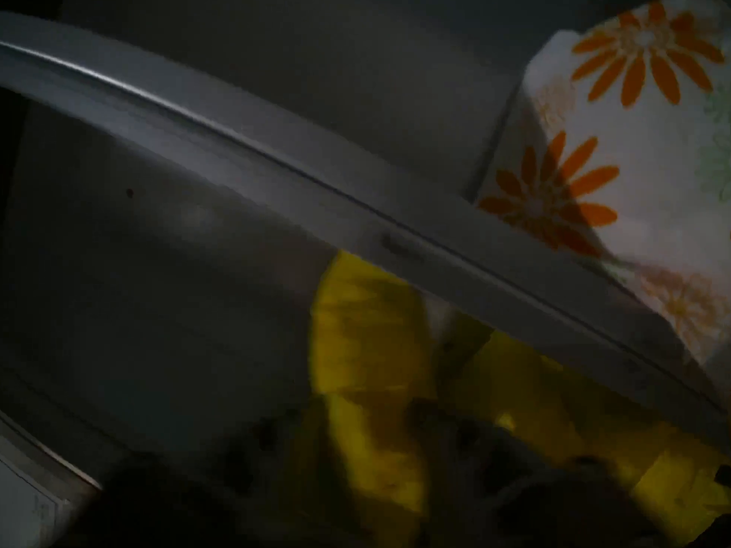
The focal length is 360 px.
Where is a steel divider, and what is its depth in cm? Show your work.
Pixel: (250, 149)
Endpoints: (329, 244), (373, 155)
Size in the image = sqrt((373 - 329)^2 + (244 - 155)^2) = 99 px
Real size: about 2.5 cm
Depth = focal length * real size / size in the image = 360 * 2.5 / 99 = 9.1 cm
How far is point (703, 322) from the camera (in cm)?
7.3
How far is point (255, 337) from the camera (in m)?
0.192
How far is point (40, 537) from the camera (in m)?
0.135
